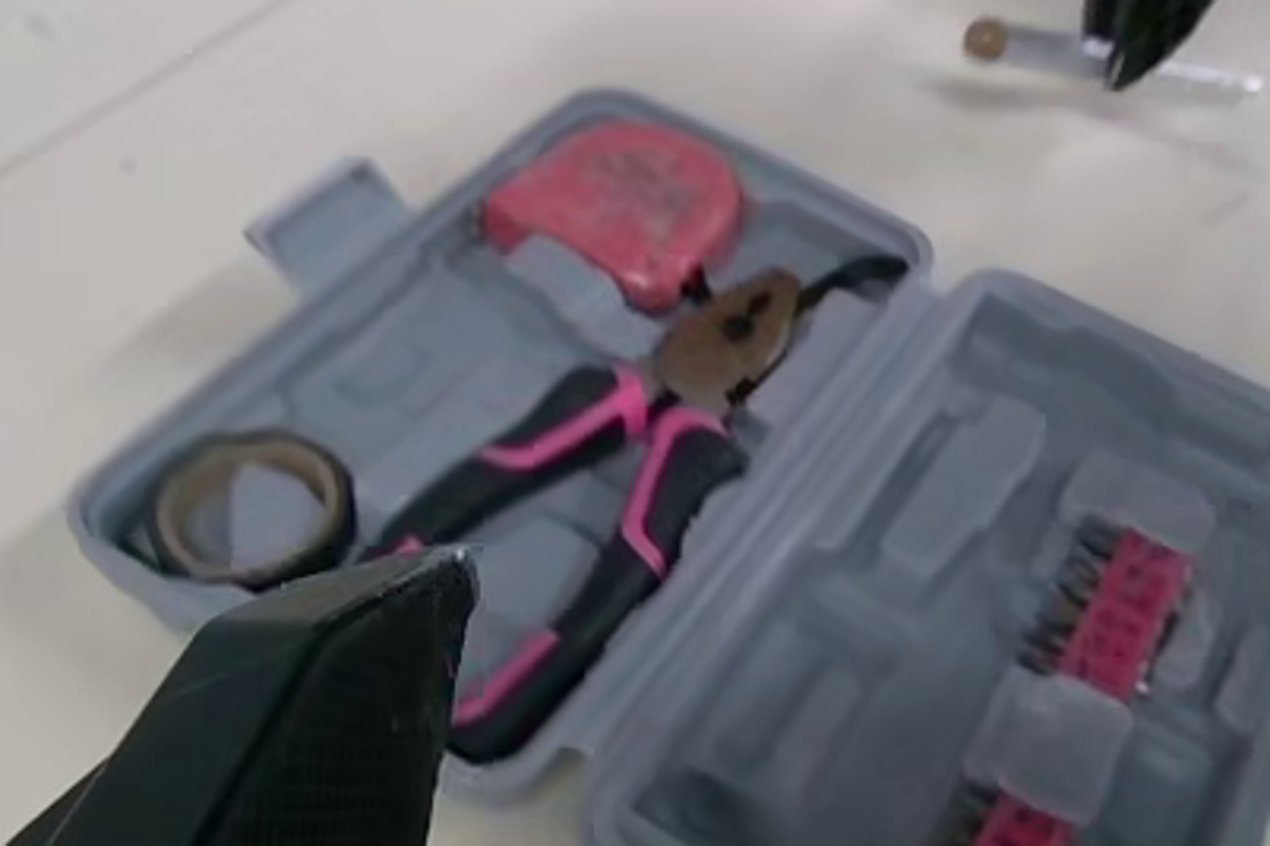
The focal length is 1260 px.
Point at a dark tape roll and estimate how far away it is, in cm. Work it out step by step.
Location: (200, 478)
Edges: (150, 509), (355, 509)
Apparent span = 355 − 150 = 205 px
Real span ≈ 4.3 cm
Distance = focal length × real span / apparent span = 1260 × 4.3 / 205 = 26.4 cm
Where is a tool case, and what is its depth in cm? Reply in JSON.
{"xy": [781, 724], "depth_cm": 26.2}
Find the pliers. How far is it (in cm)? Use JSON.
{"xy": [665, 402], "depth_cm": 30.5}
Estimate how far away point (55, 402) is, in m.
0.295
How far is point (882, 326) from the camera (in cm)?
32.7
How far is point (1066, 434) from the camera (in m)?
0.319
